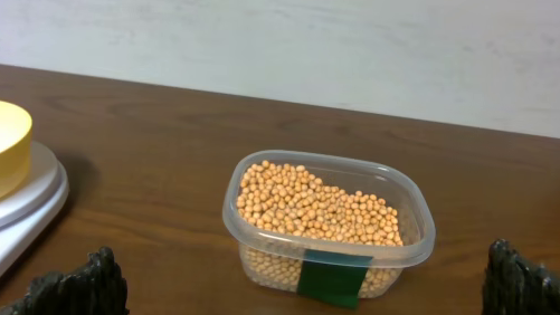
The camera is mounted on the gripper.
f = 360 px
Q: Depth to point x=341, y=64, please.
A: 58.5 cm
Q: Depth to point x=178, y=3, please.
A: 54.7 cm
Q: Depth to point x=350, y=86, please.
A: 60.3 cm
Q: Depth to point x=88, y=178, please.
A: 39.2 cm
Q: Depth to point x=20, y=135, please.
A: 31.0 cm
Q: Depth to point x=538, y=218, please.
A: 39.3 cm
